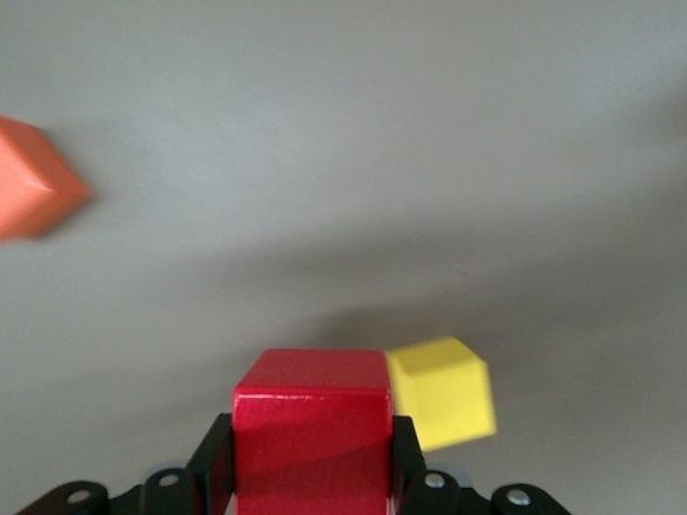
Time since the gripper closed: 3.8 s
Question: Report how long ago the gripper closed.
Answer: 3.8 seconds

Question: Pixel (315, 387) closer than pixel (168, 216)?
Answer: Yes.

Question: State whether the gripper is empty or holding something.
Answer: Holding a red block

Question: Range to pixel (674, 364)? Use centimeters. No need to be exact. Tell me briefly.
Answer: Estimated at 34 centimetres.

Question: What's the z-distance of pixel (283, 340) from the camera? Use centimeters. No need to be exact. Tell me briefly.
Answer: Its depth is about 30 centimetres.

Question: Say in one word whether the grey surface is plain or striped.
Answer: Plain

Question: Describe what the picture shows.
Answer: A black gripper holds a red block above a plain grey surface, with a yellow block just behind it and an orange block at the left edge.

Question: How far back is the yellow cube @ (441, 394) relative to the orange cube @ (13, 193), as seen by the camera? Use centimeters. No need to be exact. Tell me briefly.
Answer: The yellow cube @ (441, 394) sits 5 centimetres further back.

